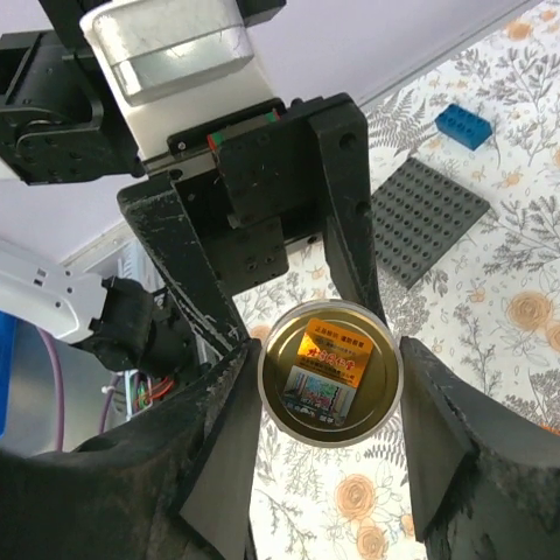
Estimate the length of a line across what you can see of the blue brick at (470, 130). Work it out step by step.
True span ≈ 6.4 cm
Endpoints: (441, 114), (487, 139)
Span in the image = sqrt((487 - 441)^2 + (139 - 114)^2) = 52 px
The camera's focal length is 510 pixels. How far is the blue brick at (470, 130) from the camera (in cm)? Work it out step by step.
Distance from the camera = focal length * true span / span in the image = 510 * 6.4 / 52 = 62.8 cm
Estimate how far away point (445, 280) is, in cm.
52.8
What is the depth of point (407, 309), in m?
0.532
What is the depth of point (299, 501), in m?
0.489
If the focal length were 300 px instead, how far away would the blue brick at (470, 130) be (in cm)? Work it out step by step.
Distance from the camera = focal length * true span / span in the image = 300 * 6.4 / 52 = 36.9 cm
